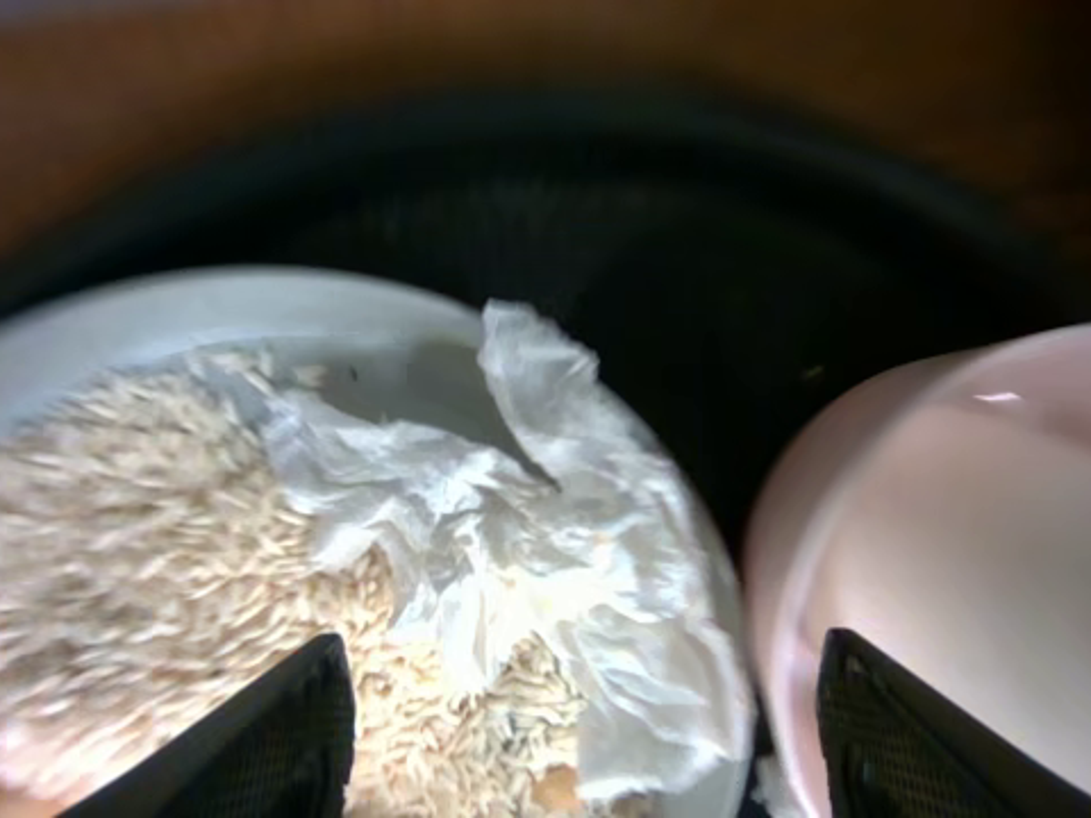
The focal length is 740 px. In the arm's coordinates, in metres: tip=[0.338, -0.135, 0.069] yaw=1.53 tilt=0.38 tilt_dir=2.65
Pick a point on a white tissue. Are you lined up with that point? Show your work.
White tissue: at (530, 555)
Where the gripper would land: (536, 539)
Error right in the image ≈ -0.001 m
Error up in the image ≈ -0.003 m
Image right, in the arm's axes = (cos(yaw), sin(yaw)) = (cos(1.53), sin(1.53)) = (0.041, 0.999)
Image up, in the arm's axes = (-sin(yaw), cos(yaw)) = (-0.999, 0.041)
Move = error right · image right + error up · image up = -0.001 · (0.041, 0.999) + (-0.003) · (-0.999, 0.041) = (0.003, -0.001) m
Target = tip + move = (0.338, -0.135) + (0.003, -0.001) = (0.341, -0.136) m
Distance to move = √(0.003² + (-0.001)²) = 0.003 m
Lined up (within 0.02 m)? 0.003 < 0.02, so yes
